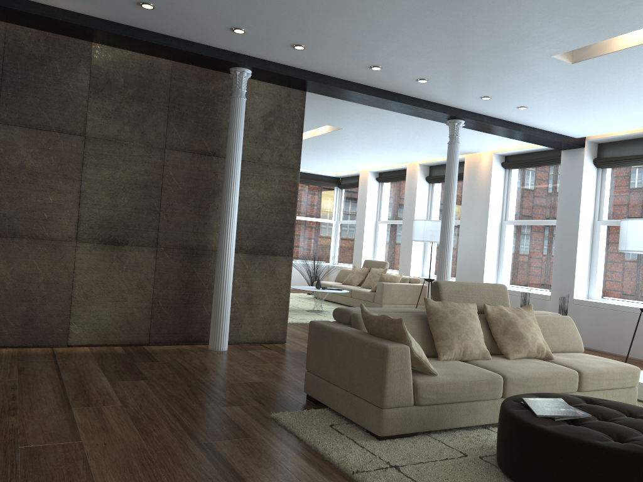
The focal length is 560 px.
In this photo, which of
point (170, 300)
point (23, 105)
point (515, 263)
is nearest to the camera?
point (23, 105)

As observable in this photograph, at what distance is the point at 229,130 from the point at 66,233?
1.86 m

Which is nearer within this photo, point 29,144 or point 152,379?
point 152,379

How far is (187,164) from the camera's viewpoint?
227 inches

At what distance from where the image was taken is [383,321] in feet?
11.5

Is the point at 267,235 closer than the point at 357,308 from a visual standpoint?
No

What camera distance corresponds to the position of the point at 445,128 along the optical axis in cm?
813

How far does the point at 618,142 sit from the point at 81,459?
7969 millimetres

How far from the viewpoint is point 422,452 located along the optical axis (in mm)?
3174

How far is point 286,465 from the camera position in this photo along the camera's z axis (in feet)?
9.43

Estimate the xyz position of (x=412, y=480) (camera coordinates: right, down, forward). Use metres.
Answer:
(0.46, 1.19, 2.77)

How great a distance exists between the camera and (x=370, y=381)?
340 centimetres

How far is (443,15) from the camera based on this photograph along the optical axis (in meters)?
4.29

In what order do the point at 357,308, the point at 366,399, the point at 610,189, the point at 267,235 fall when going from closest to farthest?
the point at 366,399 < the point at 357,308 < the point at 267,235 < the point at 610,189

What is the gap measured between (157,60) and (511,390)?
446 centimetres

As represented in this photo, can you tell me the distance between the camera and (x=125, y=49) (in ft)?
17.7

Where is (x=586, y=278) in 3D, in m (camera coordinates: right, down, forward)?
(3.93, 0.55, 8.26)

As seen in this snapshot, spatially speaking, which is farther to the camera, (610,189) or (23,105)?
(610,189)

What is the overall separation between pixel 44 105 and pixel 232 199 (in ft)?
6.30

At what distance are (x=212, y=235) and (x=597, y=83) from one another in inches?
166

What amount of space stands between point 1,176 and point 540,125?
6374mm

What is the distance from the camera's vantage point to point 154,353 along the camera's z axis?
5.33 meters

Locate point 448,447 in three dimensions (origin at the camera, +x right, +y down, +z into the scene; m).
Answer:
(0.75, 1.22, 3.30)
